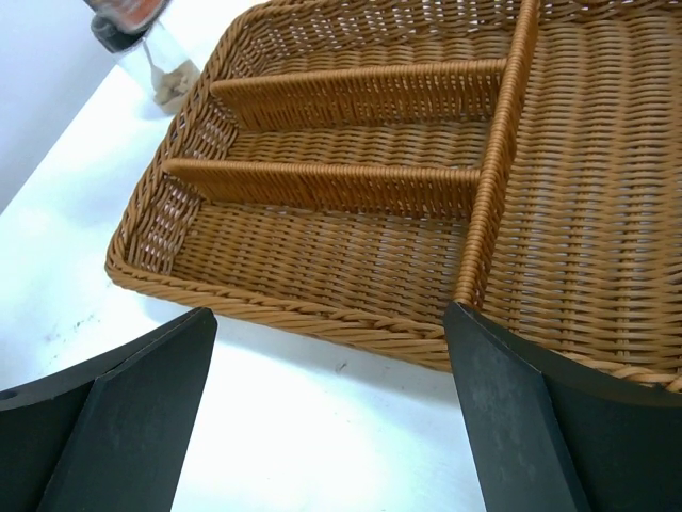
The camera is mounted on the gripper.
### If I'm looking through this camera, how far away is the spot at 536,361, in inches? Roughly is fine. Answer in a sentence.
The camera is separated from the spot at 536,361 by 4 inches.

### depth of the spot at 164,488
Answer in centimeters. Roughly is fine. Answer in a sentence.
From the lens, the spot at 164,488 is about 11 centimeters away.

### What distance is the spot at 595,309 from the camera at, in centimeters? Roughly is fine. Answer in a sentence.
The spot at 595,309 lies at roughly 22 centimeters from the camera.

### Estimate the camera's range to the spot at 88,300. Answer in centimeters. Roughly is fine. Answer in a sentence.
Relative to the camera, the spot at 88,300 sits at a depth of 40 centimeters.

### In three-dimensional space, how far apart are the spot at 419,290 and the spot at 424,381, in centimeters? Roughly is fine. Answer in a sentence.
The distance separating the spot at 419,290 and the spot at 424,381 is roughly 6 centimeters.

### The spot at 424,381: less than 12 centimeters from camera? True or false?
False.

